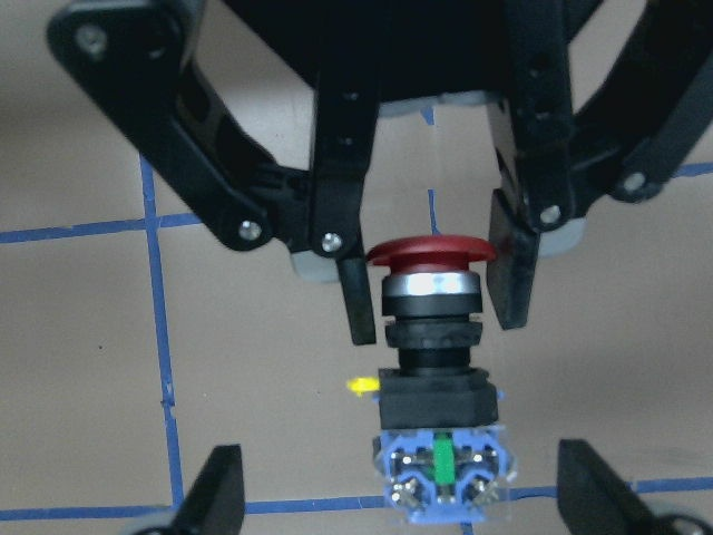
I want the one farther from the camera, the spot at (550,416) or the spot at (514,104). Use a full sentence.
Comparing the spot at (550,416) with the spot at (514,104), the object at greater depth is the spot at (550,416).
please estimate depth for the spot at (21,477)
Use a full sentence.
In camera coordinates, the spot at (21,477) has a depth of 458 mm.
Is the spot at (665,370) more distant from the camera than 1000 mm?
nope
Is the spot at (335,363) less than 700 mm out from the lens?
yep
